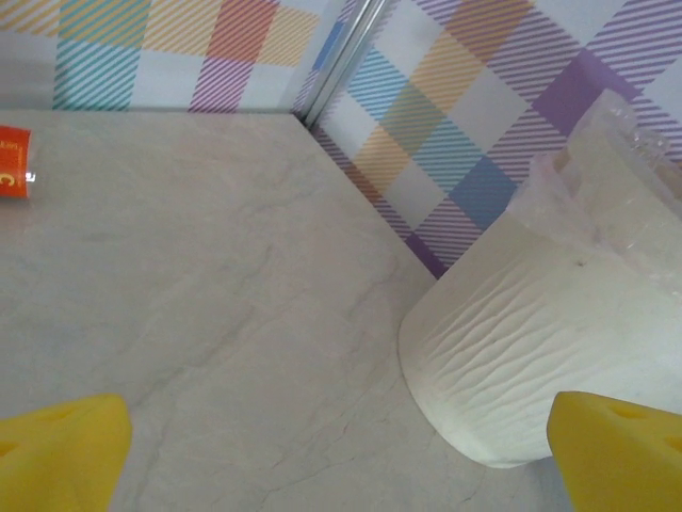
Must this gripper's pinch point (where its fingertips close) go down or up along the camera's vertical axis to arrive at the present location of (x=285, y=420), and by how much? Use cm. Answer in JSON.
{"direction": "down", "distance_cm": 10.9}

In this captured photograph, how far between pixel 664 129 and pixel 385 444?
19.00 inches

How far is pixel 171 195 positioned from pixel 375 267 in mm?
278

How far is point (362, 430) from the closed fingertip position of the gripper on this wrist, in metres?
0.34

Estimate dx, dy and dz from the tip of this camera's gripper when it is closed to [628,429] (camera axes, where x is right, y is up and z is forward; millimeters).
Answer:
(50, 6, -22)

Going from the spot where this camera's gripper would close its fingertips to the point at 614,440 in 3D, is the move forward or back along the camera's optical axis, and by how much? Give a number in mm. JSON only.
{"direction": "back", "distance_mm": 19}

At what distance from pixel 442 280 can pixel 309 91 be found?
454 millimetres

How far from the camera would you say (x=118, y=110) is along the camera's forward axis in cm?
52.4

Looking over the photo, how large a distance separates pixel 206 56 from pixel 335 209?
0.883 feet

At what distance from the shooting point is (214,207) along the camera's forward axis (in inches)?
19.40

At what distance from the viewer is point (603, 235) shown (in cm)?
29.7

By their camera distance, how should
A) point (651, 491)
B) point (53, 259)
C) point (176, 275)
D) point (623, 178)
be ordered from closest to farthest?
point (651, 491) → point (623, 178) → point (53, 259) → point (176, 275)

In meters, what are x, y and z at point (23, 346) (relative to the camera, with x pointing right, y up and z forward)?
(-0.226, -0.065, 0.301)

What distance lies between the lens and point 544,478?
48.4cm

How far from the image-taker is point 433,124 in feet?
2.17

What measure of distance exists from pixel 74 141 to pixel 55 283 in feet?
0.61

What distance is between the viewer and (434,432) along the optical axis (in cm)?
44.5

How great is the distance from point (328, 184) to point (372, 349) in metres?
0.29

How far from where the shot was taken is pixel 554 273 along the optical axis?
0.33m

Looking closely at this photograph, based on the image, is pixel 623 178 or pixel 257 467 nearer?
pixel 623 178

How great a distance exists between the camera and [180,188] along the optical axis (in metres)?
0.48

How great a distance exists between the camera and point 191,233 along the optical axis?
45.1cm

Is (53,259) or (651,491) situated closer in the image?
(651,491)

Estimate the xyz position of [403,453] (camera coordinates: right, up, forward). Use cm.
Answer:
(6.7, -19.3, 40.8)

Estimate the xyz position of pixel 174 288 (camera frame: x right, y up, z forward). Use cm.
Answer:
(-15.3, -3.0, 39.7)

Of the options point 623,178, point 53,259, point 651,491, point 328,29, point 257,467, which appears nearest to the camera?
point 651,491

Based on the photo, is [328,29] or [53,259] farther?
[328,29]
